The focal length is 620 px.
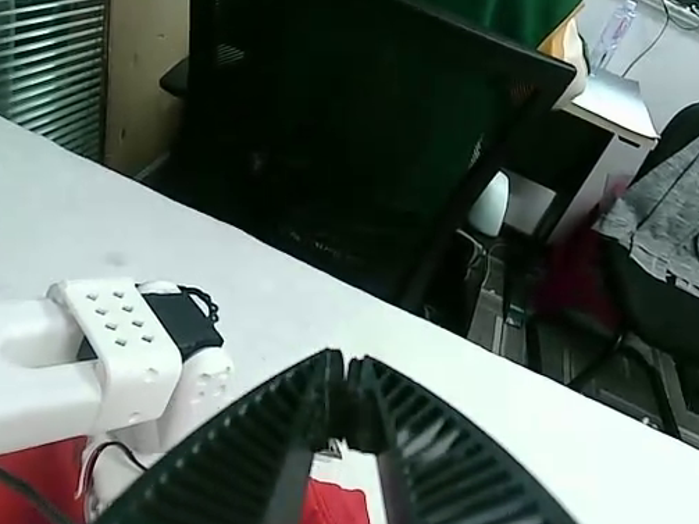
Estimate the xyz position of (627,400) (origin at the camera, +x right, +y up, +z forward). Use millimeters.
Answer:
(812, -406, 1780)

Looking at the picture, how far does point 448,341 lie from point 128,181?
0.361 meters

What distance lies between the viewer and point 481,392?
57.9cm

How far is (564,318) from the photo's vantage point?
6.481 ft

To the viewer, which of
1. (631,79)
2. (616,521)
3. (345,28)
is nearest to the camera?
(616,521)

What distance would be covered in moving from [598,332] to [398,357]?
1581mm

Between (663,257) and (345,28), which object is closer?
(345,28)

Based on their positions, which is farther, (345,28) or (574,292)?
(574,292)

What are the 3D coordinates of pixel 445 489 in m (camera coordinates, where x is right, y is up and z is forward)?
(0.014, -0.034, 0.093)

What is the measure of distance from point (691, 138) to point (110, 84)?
1.347 metres

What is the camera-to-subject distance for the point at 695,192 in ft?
5.128

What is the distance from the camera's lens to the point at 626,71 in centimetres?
204.6

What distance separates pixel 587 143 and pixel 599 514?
4.858 ft

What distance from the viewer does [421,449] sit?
102mm

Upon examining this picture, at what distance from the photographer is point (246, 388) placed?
0.490 metres

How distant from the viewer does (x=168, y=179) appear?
1.098 meters

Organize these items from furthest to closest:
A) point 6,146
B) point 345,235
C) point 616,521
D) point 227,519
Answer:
point 345,235 > point 6,146 > point 616,521 > point 227,519

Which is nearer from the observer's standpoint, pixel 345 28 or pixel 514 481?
pixel 514 481

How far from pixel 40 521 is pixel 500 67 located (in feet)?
2.062

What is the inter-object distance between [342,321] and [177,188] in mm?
586

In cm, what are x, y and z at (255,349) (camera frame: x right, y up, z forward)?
(-7.8, -7.3, 52.5)

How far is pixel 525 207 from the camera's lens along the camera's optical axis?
2165 mm

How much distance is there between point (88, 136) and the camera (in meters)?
1.252
